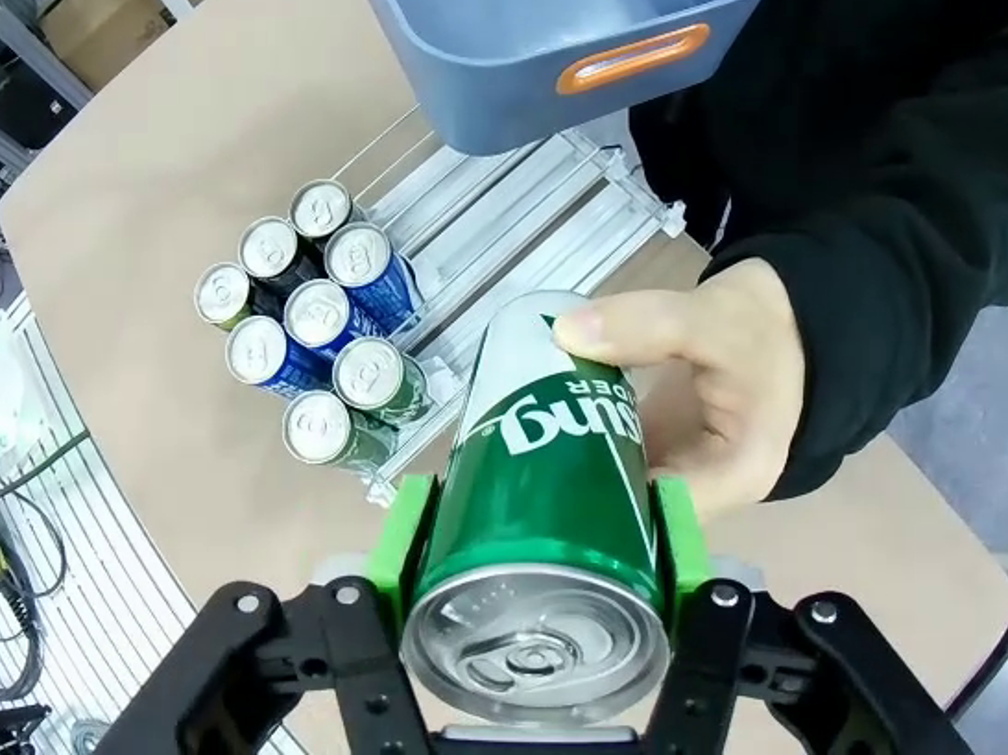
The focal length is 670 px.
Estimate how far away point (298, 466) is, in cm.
58.6
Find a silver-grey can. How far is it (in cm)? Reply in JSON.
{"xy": [377, 377], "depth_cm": 45.6}
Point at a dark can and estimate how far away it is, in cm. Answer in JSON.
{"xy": [270, 251], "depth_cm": 50.7}
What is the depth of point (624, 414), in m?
0.152
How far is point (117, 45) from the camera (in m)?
1.545
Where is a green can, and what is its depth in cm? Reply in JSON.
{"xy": [534, 626], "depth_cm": 10.3}
